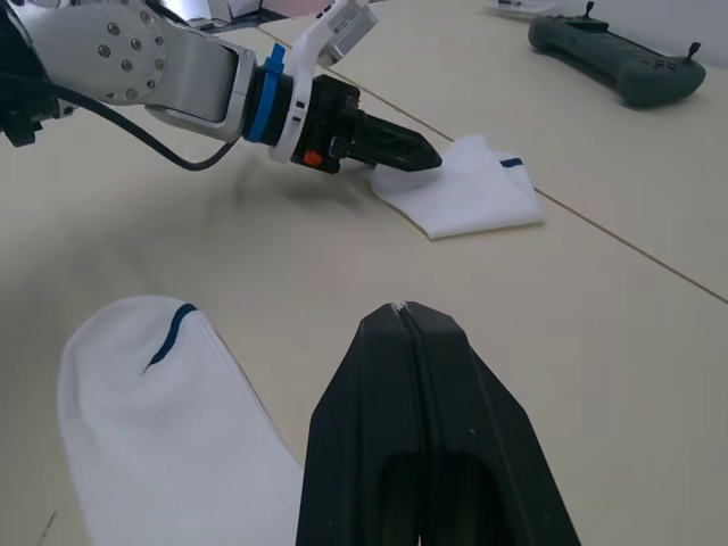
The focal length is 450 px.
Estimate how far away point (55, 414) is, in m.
0.208
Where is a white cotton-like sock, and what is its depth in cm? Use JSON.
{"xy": [180, 461], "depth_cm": 19.0}
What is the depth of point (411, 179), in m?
0.346
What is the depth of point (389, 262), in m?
0.283
